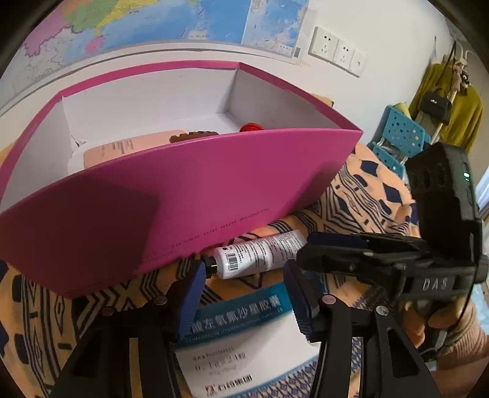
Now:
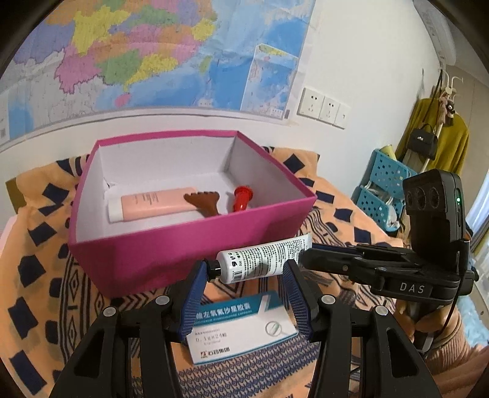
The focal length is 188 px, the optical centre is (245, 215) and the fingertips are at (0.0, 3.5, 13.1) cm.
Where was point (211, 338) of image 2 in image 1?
[220, 363]
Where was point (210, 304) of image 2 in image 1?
[217, 303]
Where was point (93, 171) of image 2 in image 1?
[51, 122]
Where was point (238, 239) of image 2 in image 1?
[248, 179]
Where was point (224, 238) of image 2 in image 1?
[227, 182]
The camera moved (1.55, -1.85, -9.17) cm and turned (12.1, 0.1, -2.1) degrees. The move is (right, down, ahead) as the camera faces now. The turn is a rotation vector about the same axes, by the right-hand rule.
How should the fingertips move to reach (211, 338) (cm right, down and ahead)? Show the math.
Match in image 1: (220, 363)
Lens distortion: large, but it mostly cancels out here
Without the rotation = (220, 363) rotated by (-12.1, -0.1, 2.1) degrees = (206, 440)
Shift in y = 440 - 338 = 102 px
Pixels from centre = 440 - 215 = 225 px
Depth = (focal length × move down - pixels from centre × move ahead) / shift = (188 × (-1.85) - 225 × (-9.17)) / 102 = (-347.8 - (-2063.25)) / 102 = 1715.45 / 102 = 16.8 cm
Right of the camera ≈ -3.6 cm
Down from the camera ≈ 13.0 cm
Offset = (right, down, depth) - fingertips = (-3.6, 13.0, 16.8) - (0.0, 3.5, 13.1) = (-3.6, 9.5, 3.7) cm
Would closing now pinch that exact spot? no
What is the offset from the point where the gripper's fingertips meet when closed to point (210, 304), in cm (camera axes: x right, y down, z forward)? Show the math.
Match in image 1: (217, 303)
Lens distortion: small
Without the rotation = (217, 303) rotated by (-12.1, -0.1, 2.1) degrees = (208, 356)
Shift in y = 356 - 304 = 52 px
Pixels from centre = 356 - 215 = 141 px
Depth = (focal length × move down - pixels from centre × move ahead) / shift = (188 × (-1.85) - 141 × (-9.17)) / 52 = (-347.8 - (-1292.97)) / 52 = 945.17 / 52 = 18.2 cm
Right of the camera ≈ -3.7 cm
Down from the camera ≈ 9.5 cm
Offset = (right, down, depth) - fingertips = (-3.7, 9.5, 18.2) - (0.0, 3.5, 13.1) = (-3.7, 6.0, 5.1) cm
Would closing now pinch that exact spot? no
